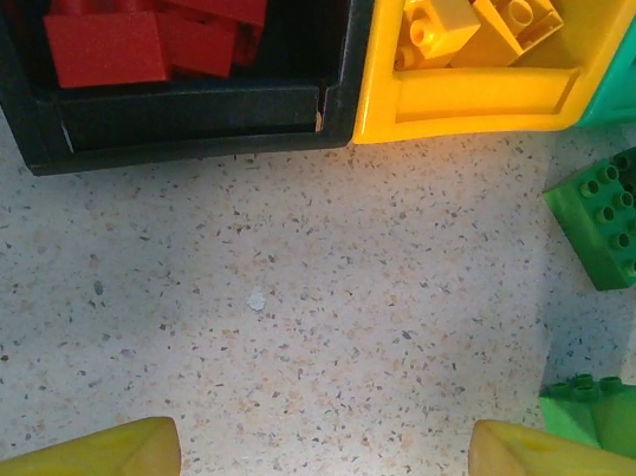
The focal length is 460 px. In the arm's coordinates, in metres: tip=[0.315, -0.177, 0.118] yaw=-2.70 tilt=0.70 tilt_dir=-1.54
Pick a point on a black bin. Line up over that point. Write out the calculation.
Black bin: at (176, 117)
Where the gripper would land: (243, 395)
Error right in the image ≈ -0.034 m
Error up in the image ≈ 0.100 m
Image right, in the arm's axes = (cos(yaw), sin(yaw)) = (cos(-2.70), sin(-2.70)) = (-0.904, -0.427)
Image up, in the arm's axes = (-sin(yaw), cos(yaw)) = (0.427, -0.904)
Move = error right * image right + error up * image up = -0.034 * (-0.904, -0.427) + 0.100 * (0.427, -0.904) = (0.073, -0.076) m
Goal = tip + move = (0.315, -0.177) + (0.073, -0.076) = (0.388, -0.253) m
Length of the move = sqrt(0.073^2 + (-0.076)^2) = 0.105 m
Lined up before the move (within 0.02 m)? 0.105 >= 0.02, so no
